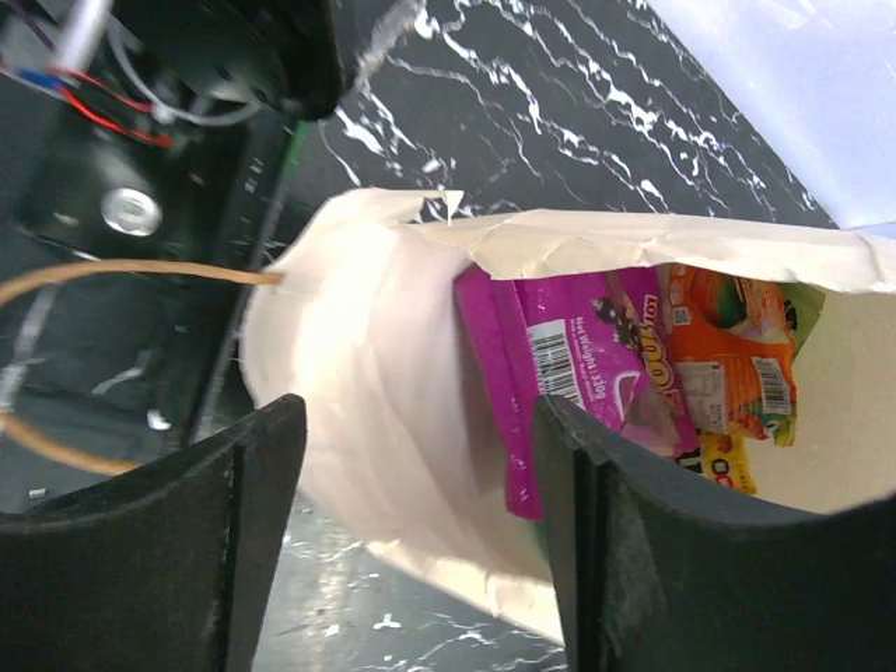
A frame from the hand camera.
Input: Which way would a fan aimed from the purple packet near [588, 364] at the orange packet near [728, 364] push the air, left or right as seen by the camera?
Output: Right.
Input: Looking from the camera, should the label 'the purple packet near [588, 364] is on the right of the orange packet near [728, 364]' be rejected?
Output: Yes.
